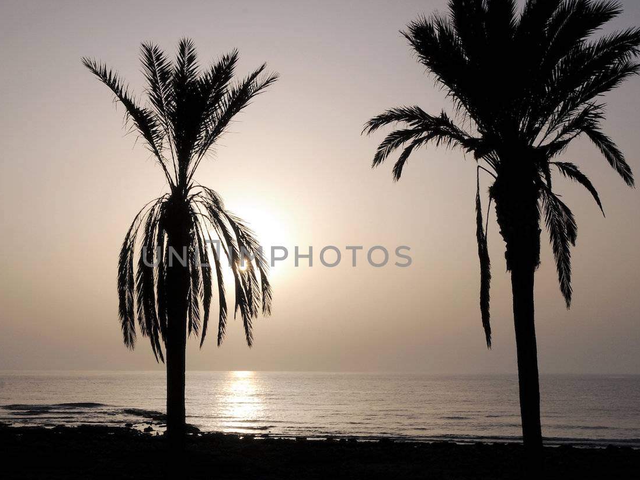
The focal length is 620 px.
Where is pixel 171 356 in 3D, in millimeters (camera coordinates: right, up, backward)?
(-3022, -2368, -12371)

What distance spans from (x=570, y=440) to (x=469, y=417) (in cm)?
2048

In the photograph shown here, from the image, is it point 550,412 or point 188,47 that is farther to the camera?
point 550,412

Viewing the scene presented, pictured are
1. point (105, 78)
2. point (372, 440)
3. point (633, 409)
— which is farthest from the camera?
point (633, 409)

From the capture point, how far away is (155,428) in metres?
45.2

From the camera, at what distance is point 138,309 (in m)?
12.9

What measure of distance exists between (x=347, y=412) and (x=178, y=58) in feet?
207

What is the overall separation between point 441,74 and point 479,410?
68090 millimetres

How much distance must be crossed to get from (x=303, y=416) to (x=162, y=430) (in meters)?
25.1

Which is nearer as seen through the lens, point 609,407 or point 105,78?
point 105,78

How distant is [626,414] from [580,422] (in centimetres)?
1363

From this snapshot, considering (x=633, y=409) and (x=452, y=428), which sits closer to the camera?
(x=452, y=428)

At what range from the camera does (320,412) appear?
73.0 meters

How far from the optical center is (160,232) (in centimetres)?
1284

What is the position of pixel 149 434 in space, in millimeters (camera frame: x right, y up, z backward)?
(-10655, -12154, -37903)

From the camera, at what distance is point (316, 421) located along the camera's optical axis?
195ft

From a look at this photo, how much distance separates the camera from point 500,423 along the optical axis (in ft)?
189

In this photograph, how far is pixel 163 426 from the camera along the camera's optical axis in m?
47.7

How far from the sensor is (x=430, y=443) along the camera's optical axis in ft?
113

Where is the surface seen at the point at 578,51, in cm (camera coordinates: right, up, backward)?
(538, 393, -1347)

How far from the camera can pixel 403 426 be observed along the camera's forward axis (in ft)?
177

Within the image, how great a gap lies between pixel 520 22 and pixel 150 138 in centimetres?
816

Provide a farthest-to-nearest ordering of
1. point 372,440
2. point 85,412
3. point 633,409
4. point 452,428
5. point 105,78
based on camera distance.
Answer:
point 633,409 > point 85,412 > point 452,428 > point 372,440 > point 105,78
